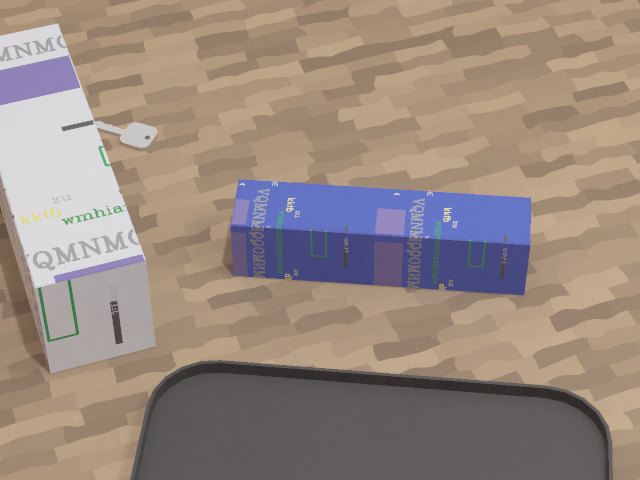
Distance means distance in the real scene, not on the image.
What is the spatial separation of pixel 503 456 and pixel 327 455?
97 millimetres

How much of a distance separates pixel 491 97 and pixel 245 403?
0.308 metres

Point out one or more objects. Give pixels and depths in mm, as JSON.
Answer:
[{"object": "box", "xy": [381, 236], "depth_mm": 1007}]

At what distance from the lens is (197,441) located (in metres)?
0.955

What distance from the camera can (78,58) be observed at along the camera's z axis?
1.188 meters

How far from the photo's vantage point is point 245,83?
1169 mm

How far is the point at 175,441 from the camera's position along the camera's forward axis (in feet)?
3.134

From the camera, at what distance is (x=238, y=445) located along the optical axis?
0.953 meters

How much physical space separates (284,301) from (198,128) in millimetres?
165

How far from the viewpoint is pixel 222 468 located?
37.10 inches

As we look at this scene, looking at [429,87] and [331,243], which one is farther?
[429,87]

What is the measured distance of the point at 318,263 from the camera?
1.029 m

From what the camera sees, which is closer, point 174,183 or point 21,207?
point 21,207

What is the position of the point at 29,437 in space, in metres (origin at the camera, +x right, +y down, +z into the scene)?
(-0.163, 0.111, 0.961)

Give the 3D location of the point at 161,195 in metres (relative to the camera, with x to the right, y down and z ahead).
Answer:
(-0.101, -0.028, 1.094)

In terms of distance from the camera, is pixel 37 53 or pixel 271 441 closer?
pixel 271 441

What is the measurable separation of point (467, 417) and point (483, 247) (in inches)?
4.12

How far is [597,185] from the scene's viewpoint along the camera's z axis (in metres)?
1.099
